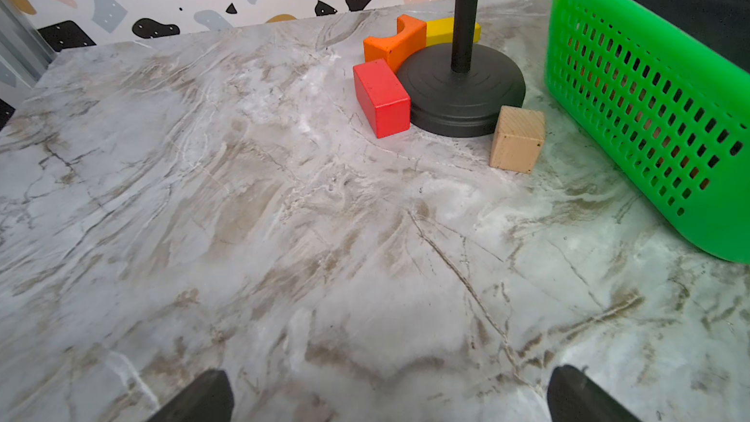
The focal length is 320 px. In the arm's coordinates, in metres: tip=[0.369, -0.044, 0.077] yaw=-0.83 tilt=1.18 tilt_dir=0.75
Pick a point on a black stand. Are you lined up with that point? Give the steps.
Black stand: at (461, 89)
Going straight down, the gripper lands at: (396, 419)
Error right in the image ≈ 0.053 m
Error up in the image ≈ 0.203 m
Image right, in the arm's axes = (cos(yaw), sin(yaw)) = (cos(-0.83), sin(-0.83)) = (0.675, -0.738)
Image up, in the arm's axes = (-sin(yaw), cos(yaw)) = (0.738, 0.675)
Move = error right × image right + error up × image up = 0.053 × (0.675, -0.738) + 0.203 × (0.738, 0.675) = (0.186, 0.098) m
Target = tip + move = (0.369, -0.044) + (0.186, 0.098) = (0.555, 0.054) m
Length of the move = √(0.186² + 0.098²) = 0.210 m
Lined up (within 0.02 m)? 0.210 ≥ 0.02, so no
